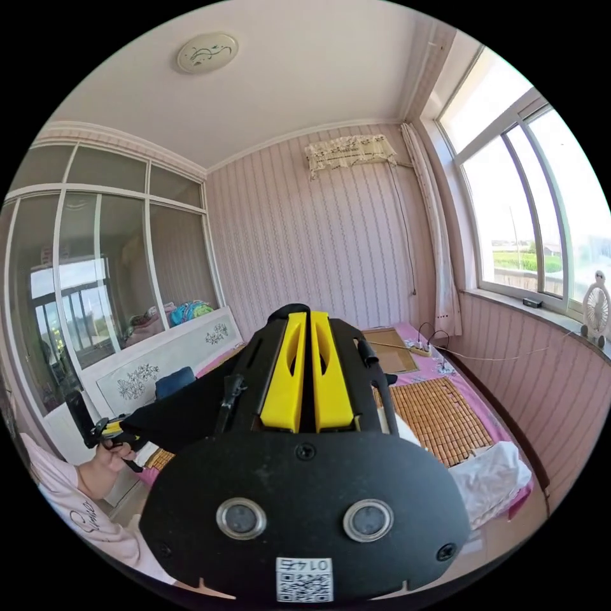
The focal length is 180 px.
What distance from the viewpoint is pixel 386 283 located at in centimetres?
188.4

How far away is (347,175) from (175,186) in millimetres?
2078

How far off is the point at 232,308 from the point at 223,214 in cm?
127.8

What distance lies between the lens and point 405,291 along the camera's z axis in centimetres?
185.8

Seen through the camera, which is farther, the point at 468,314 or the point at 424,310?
the point at 424,310

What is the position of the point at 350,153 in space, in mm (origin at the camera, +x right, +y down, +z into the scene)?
(468, -1732, 1468)

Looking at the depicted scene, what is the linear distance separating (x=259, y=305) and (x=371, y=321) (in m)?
1.388

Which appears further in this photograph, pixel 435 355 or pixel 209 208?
pixel 209 208

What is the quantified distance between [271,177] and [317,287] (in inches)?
58.60

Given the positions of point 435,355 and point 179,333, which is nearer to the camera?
point 435,355

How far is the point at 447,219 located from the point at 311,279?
167.6cm

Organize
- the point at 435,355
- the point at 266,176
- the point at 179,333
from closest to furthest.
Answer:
the point at 435,355
the point at 179,333
the point at 266,176

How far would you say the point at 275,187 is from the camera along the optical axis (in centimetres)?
182.8

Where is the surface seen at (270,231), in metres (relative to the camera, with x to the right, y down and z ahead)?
(-0.438, -0.952, 1.977)

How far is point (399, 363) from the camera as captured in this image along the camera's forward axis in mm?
1210

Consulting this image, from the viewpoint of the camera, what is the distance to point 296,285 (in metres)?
2.079

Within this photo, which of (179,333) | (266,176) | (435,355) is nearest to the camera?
(435,355)

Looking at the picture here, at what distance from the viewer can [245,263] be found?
2121 millimetres

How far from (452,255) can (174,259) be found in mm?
3022

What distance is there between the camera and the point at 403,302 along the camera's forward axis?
1.893 metres

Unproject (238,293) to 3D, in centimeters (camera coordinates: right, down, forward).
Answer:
(-90.7, -24.3, 223.3)

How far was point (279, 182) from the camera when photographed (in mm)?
1804

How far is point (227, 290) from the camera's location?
88.61 inches
